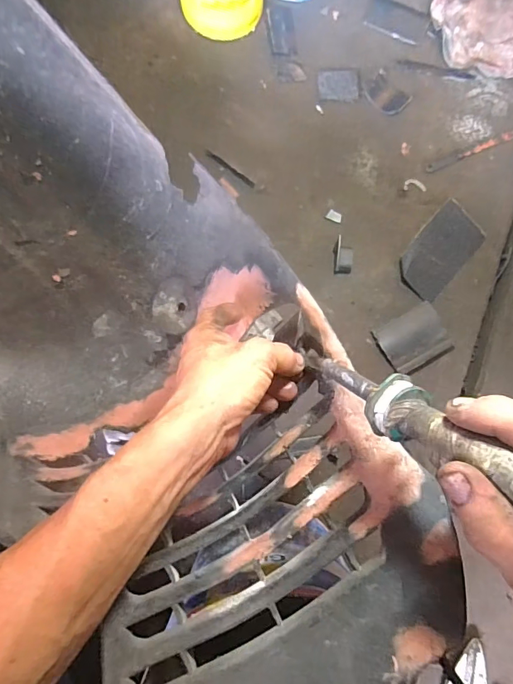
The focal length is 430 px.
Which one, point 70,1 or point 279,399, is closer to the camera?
point 279,399

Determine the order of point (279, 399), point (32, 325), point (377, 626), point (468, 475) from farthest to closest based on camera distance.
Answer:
1. point (32, 325)
2. point (279, 399)
3. point (377, 626)
4. point (468, 475)

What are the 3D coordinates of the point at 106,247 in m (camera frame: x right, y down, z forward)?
(-0.174, -0.109, 0.518)

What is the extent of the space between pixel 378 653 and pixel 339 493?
93 mm

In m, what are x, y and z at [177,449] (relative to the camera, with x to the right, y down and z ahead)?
(-0.046, 0.062, 0.249)

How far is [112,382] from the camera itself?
462 millimetres

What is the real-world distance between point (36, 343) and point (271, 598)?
38.4 centimetres

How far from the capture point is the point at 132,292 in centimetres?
49.8

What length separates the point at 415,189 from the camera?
546mm

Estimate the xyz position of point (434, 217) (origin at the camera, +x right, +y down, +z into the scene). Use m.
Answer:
(0.218, -0.153, 0.528)

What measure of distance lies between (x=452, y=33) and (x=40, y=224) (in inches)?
22.44

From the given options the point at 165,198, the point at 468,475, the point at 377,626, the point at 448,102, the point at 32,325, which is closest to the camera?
the point at 468,475

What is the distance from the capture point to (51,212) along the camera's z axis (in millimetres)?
536

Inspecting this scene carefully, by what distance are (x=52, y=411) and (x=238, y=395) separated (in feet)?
0.880

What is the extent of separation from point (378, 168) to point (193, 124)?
0.783ft

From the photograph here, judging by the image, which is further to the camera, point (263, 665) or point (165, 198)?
point (165, 198)

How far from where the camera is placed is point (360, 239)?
539mm

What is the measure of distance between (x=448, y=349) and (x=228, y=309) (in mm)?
286

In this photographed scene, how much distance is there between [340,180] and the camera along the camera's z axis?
55.3cm

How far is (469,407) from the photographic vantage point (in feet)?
0.625

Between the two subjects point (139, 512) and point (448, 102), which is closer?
point (139, 512)

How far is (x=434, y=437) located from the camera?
7.97 inches

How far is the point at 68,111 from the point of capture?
51.0 cm
